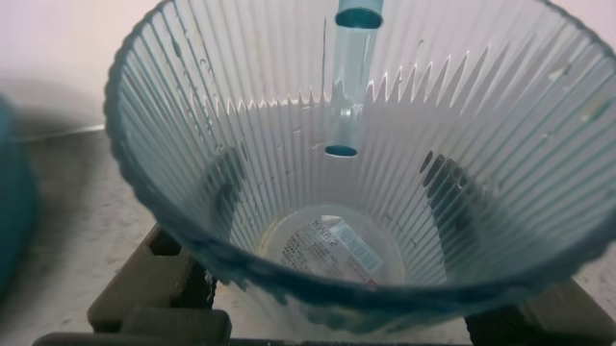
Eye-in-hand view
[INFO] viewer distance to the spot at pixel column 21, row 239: 21 cm
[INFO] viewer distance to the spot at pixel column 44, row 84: 25 cm
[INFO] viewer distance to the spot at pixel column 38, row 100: 26 cm
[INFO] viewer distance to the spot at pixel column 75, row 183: 26 cm
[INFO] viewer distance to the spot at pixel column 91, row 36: 23 cm
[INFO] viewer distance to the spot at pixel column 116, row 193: 25 cm
